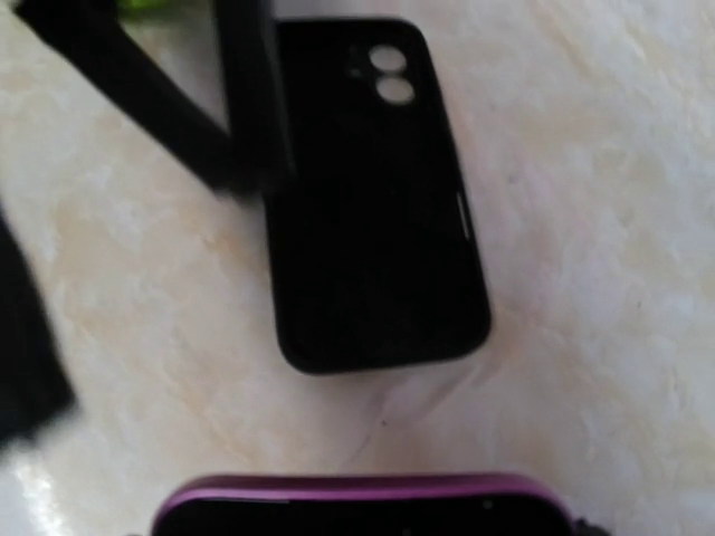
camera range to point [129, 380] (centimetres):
18.4
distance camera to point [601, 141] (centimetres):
24.9
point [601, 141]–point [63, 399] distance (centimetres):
24.8
